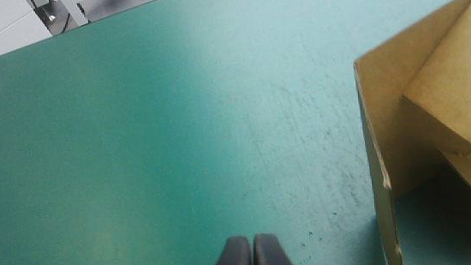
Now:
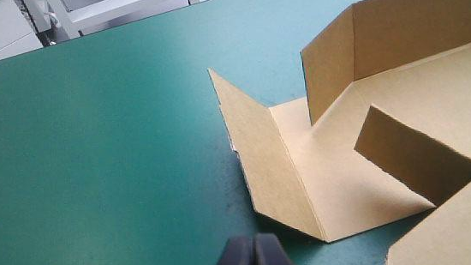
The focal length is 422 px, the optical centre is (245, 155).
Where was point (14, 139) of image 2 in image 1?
[29, 134]
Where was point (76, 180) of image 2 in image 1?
[94, 175]
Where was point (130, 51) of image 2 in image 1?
[136, 38]
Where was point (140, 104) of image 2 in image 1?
[151, 94]
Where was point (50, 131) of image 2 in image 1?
[64, 125]
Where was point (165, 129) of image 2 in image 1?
[178, 119]
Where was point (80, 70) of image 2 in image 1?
[88, 60]
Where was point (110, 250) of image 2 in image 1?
[132, 245]
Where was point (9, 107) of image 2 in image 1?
[21, 101]
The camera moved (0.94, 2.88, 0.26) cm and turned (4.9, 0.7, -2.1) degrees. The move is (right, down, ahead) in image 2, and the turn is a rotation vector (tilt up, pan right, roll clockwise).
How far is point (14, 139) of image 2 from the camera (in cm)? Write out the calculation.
Same point in image 1: (29, 134)
Lens distortion: small
Without the rotation = (29, 134) rotated by (-4.9, -0.7, 2.1) degrees = (23, 162)
Disparity in y = 162 - 139 = 23 px
Pixels from centre = 162 - 155 = 7 px
Depth = (focal length · move down - pixels from centre · move ahead) / disparity = (422 · 2.88 - 7 · 0.26) / 23 = (1215.36 - 1.82) / 23 = 1213.54 / 23 = 52.8 cm
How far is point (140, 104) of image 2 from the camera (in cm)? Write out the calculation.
Same point in image 1: (151, 94)
Lens distortion: small
Without the rotation = (151, 94) rotated by (-4.9, -0.7, 2.1) degrees = (148, 127)
Disparity in y = 127 - 104 = 23 px
Pixels from centre = 127 - 155 = -28 px
Depth = (focal length · move down - pixels from centre · move ahead) / disparity = (422 · 2.88 - (-28) · 0.26) / 23 = (1215.36 - (-7.28)) / 23 = 1222.64 / 23 = 53.2 cm
